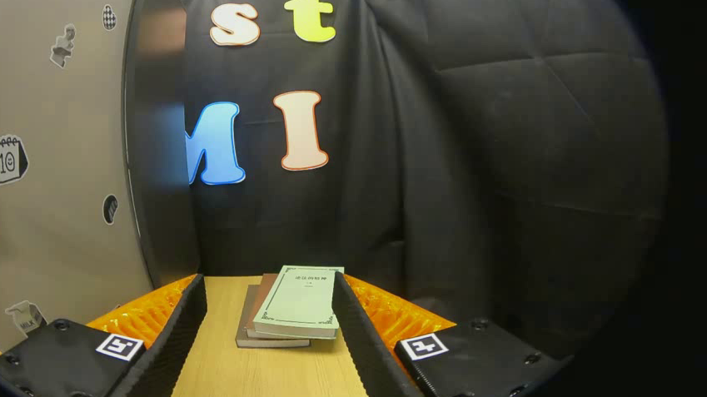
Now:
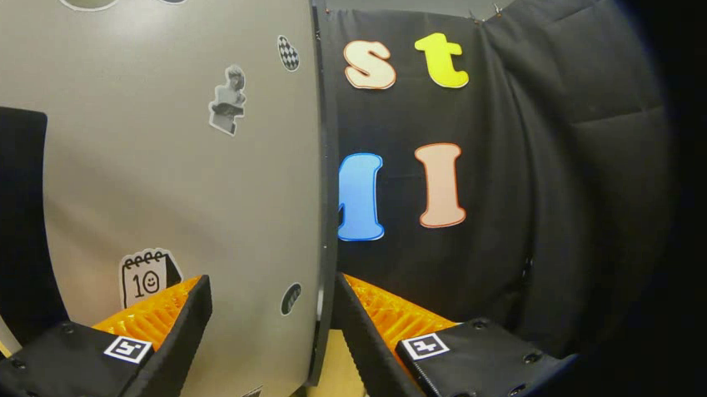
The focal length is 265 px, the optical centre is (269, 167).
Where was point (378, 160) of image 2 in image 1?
[235, 107]
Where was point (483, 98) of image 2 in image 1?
[350, 50]
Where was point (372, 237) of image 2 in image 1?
[234, 180]
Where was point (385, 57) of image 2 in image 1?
[252, 16]
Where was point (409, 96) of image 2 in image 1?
[271, 51]
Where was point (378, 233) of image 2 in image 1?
[240, 176]
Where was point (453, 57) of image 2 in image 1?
[322, 14]
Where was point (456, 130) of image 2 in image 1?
[318, 79]
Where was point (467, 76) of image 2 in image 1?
[334, 31]
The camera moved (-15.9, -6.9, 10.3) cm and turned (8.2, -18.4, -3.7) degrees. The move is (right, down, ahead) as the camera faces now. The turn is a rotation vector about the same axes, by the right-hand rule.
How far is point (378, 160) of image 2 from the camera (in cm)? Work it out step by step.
Match in image 1: (235, 107)
Lens distortion: too large to triangulate
Estimated depth ≈ 78.8 cm
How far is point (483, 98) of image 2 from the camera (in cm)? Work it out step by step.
Match in image 1: (350, 50)
Lens distortion: too large to triangulate
Estimated depth ≈ 69.9 cm
